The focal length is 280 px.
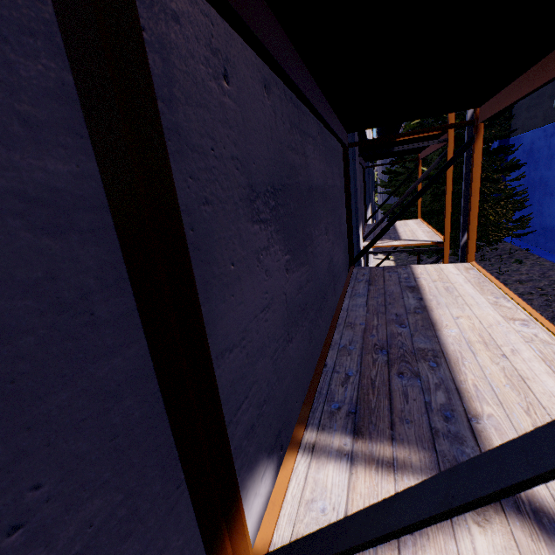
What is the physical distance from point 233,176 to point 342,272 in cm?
348

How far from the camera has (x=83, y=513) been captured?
0.57m

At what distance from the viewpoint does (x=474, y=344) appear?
2276 mm

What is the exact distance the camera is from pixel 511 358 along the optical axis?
2.05 m

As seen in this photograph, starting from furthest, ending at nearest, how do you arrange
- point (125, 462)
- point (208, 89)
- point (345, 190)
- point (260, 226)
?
1. point (345, 190)
2. point (260, 226)
3. point (208, 89)
4. point (125, 462)

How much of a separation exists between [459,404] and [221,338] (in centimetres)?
156

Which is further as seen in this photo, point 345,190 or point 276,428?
point 345,190

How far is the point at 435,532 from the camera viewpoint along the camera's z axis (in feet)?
3.62

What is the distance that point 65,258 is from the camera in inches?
21.4

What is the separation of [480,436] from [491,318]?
5.14 feet

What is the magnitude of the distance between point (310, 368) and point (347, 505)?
116 cm

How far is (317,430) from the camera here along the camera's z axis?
5.41 ft

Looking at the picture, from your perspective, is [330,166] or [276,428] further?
[330,166]

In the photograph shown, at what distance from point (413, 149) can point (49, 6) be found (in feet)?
28.9

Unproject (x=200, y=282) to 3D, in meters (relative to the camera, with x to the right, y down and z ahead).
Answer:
(-0.26, 0.02, 0.95)

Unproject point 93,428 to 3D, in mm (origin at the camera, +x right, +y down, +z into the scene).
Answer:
(-389, 320, 592)

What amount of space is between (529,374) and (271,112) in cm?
237

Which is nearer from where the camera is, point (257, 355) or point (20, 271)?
point (20, 271)

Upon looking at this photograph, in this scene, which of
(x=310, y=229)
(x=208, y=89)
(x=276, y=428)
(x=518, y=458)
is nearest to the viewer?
(x=518, y=458)

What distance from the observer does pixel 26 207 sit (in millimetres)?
487

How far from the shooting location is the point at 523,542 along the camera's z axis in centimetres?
104

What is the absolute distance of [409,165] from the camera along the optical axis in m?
15.9

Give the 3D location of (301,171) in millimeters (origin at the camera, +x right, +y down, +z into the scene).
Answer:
(187, -842, 2223)
